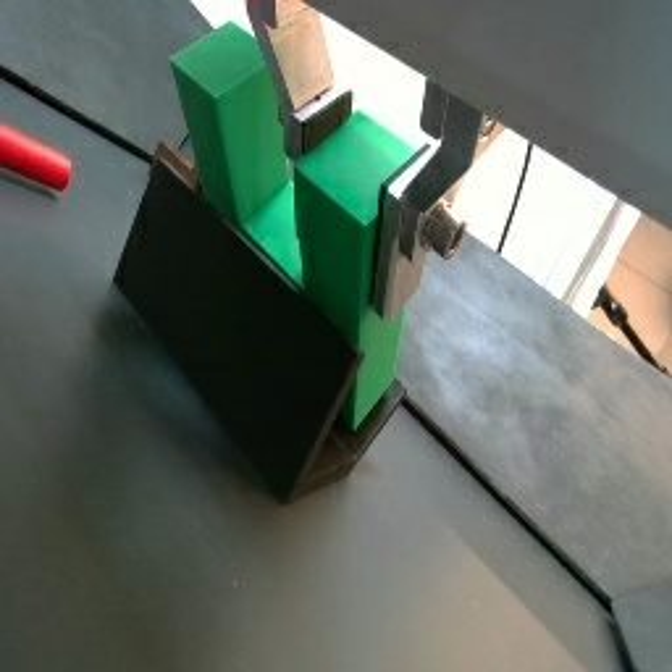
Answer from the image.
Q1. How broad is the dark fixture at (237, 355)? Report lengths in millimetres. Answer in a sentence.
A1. A grasp on the dark fixture at (237, 355) requires a jaw opening of about 52 mm.

